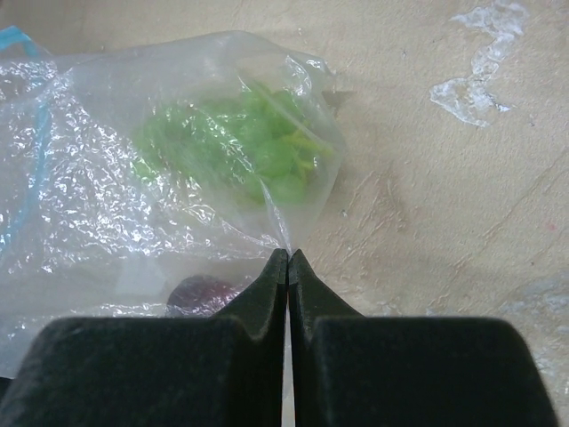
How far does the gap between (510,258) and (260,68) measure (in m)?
0.18

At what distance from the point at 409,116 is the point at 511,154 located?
53mm

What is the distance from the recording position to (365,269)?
19.9cm

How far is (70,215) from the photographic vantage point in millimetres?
258

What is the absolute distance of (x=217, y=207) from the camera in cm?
21.2

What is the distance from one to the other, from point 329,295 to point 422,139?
124 mm

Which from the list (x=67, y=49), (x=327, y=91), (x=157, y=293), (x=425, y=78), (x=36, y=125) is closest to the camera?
(x=425, y=78)

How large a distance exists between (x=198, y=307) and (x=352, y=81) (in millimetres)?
168

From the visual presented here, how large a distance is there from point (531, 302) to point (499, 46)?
12.4 cm

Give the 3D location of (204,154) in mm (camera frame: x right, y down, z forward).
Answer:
(-53, -39, 214)

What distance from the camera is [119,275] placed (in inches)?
9.76

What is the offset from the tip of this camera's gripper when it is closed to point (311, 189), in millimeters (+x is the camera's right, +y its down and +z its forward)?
(13, -32, 54)

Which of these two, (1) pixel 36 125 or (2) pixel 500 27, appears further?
(1) pixel 36 125

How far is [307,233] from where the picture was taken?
21.2cm

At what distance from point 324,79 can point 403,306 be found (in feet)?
0.45

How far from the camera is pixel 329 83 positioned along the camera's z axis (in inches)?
8.05

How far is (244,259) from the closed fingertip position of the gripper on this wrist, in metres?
0.07

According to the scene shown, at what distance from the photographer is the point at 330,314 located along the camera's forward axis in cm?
8.0

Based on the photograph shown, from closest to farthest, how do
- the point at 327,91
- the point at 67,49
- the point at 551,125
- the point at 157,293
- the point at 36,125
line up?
the point at 551,125 → the point at 327,91 → the point at 157,293 → the point at 36,125 → the point at 67,49

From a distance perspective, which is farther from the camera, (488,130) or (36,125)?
(36,125)

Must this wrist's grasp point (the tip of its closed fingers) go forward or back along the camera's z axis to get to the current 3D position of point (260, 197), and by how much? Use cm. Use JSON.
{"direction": "forward", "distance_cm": 5.2}

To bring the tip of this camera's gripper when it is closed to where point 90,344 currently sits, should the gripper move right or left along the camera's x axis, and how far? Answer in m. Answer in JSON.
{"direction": "left", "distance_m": 0.018}

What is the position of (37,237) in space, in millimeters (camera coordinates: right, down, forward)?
(-192, 15, 262)

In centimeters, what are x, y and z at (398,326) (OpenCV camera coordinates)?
(1.1, 1.1, 3.4)

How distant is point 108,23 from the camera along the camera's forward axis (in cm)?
28.5

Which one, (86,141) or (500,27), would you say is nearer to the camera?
(500,27)

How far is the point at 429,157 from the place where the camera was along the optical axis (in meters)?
0.18
